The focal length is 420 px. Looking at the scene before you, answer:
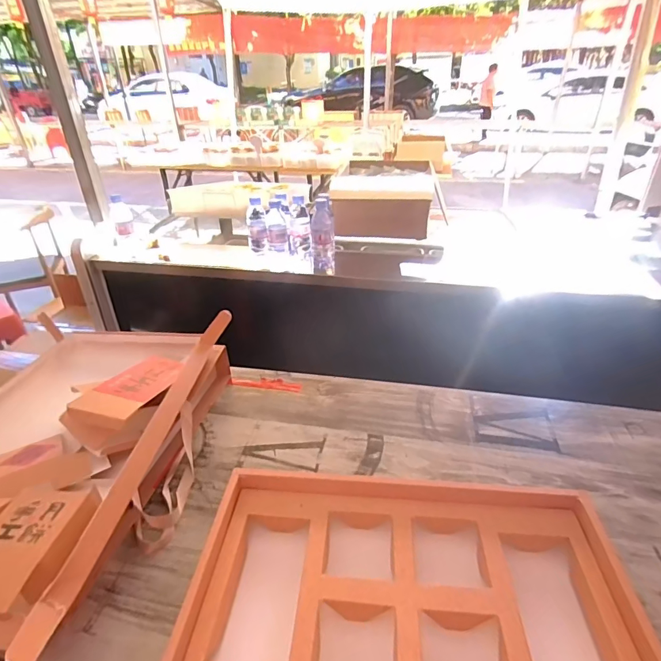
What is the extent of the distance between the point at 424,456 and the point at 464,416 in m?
0.139

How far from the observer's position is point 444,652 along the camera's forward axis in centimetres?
44.1

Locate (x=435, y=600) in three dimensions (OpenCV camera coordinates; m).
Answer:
(0.118, 0.305, 0.477)

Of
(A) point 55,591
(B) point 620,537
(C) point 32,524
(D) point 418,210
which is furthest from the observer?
(D) point 418,210

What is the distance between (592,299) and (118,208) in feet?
4.341

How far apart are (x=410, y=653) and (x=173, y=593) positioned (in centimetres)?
29.1

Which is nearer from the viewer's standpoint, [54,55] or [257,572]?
[257,572]

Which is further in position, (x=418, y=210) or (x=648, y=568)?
(x=418, y=210)

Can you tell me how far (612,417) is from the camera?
0.769 m

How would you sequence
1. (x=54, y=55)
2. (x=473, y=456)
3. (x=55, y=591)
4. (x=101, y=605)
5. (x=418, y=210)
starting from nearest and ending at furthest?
1. (x=55, y=591)
2. (x=101, y=605)
3. (x=473, y=456)
4. (x=418, y=210)
5. (x=54, y=55)

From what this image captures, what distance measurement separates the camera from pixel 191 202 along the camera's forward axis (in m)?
1.678

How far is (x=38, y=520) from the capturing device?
46.8cm

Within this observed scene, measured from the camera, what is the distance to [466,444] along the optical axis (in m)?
0.722

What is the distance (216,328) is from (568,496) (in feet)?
2.126

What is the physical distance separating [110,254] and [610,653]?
57.40 inches

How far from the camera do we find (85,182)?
232.9cm

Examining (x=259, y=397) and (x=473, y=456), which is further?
(x=259, y=397)

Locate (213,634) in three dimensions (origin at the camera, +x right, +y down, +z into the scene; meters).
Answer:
(-0.126, 0.327, 0.455)

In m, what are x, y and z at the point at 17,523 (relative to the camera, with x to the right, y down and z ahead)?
(-0.345, 0.213, 0.466)

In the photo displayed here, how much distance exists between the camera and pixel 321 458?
70.6cm

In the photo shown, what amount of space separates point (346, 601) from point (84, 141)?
2.606 meters

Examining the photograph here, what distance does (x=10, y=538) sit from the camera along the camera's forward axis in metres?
0.450

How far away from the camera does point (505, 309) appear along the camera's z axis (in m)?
1.087
